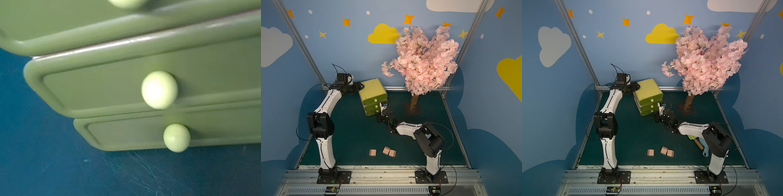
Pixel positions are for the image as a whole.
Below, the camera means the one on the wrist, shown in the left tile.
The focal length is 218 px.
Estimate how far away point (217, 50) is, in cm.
12.3
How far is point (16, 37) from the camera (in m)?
0.129
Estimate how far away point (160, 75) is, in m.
0.136
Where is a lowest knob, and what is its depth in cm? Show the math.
Location: (176, 137)
Edge pixels: (162, 136), (190, 139)
Span in the image = √((190 - 162)² + (139 - 136)²) = 28 px
True span ≈ 2.3 cm
Depth = focal length × true span / span in the image = 218 × 2.3 / 28 = 17.9 cm
